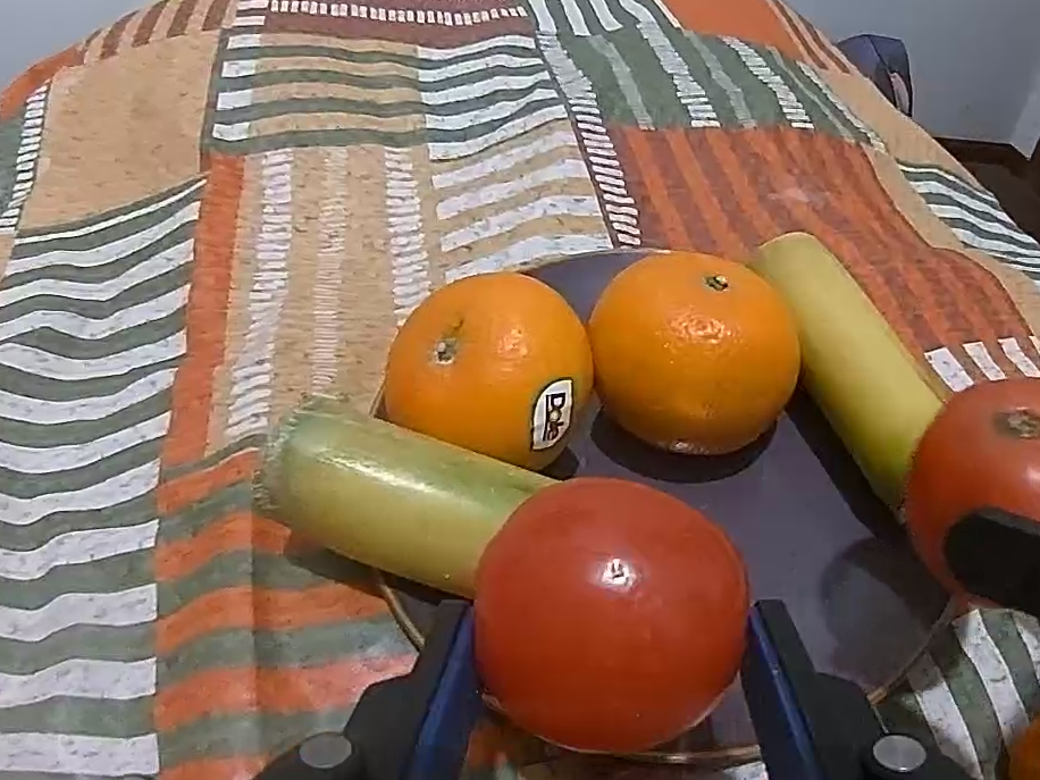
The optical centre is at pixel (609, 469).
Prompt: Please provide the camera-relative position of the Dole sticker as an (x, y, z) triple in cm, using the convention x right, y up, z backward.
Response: (-1.8, 0.7, -18.8)

